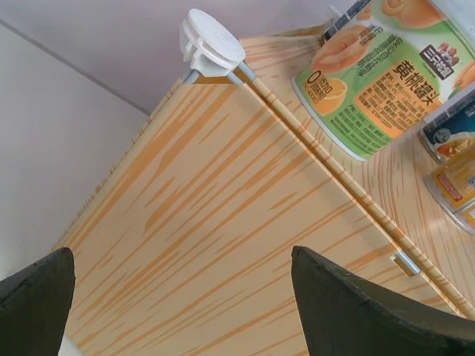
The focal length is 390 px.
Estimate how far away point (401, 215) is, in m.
0.22
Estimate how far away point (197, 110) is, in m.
0.21
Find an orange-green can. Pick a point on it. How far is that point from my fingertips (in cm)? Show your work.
Where the fingertips would meet: at (181, 257), depth ≈ 14.9 cm
Orange-green can: at (403, 56), depth ≈ 19.9 cm
Forward = object depth − fingertip depth = 19.9 − 14.9 = 5.0 cm
Right of the fingertips ≈ 11.5 cm
Down from the fingertips ≈ -9.9 cm
Distance = √(forward² + right² + down²) = √(5.0² + 11.5² + (-9.9)²) = 16.0 cm
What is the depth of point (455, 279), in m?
0.21
